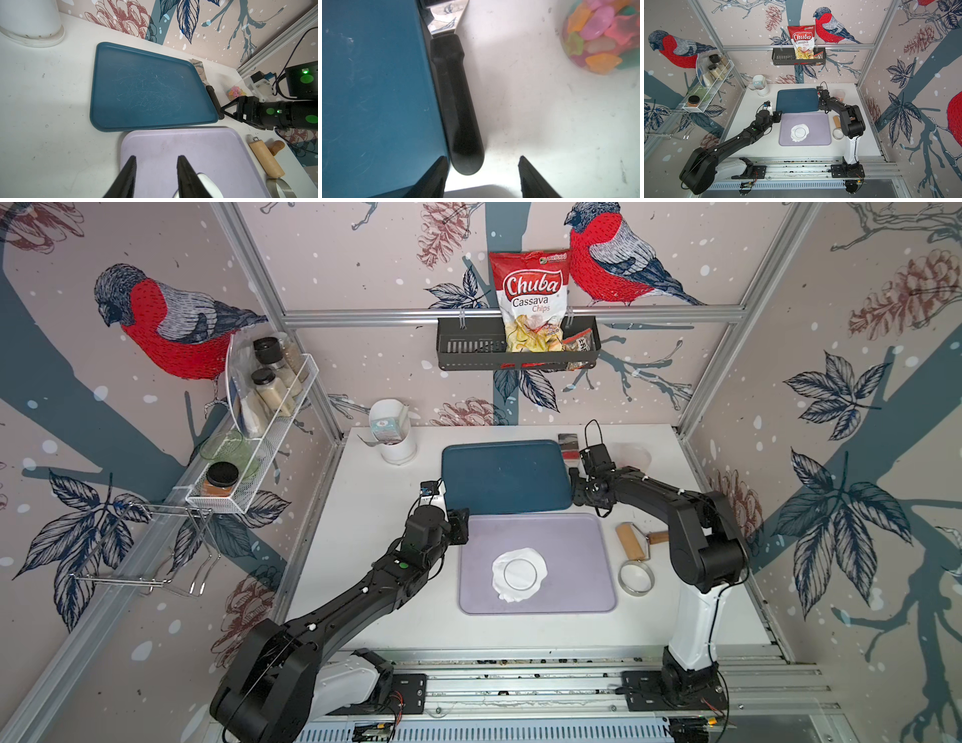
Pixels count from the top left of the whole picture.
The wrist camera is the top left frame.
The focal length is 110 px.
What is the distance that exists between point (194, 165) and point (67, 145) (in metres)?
0.264

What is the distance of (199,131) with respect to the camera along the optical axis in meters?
0.321

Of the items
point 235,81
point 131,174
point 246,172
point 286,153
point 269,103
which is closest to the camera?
point 131,174

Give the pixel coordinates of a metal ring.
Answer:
(272, 188)

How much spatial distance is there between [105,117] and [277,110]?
1.240 ft

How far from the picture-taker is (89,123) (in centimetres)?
22.3

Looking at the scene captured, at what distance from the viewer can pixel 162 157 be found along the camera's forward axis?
0.795ft

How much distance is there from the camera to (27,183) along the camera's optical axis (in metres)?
0.155

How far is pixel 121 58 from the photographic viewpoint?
1.141ft

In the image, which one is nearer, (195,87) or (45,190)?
(45,190)

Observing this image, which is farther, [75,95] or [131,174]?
[75,95]

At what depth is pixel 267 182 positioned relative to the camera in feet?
1.057

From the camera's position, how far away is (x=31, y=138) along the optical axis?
0.180 metres

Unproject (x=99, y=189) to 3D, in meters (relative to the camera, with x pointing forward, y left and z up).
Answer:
(0.180, 0.092, -0.141)

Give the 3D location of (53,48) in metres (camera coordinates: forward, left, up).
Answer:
(0.279, 0.259, 0.113)

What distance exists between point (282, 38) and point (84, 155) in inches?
36.06

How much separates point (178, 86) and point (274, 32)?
64.1 centimetres

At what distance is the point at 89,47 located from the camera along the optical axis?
326 millimetres
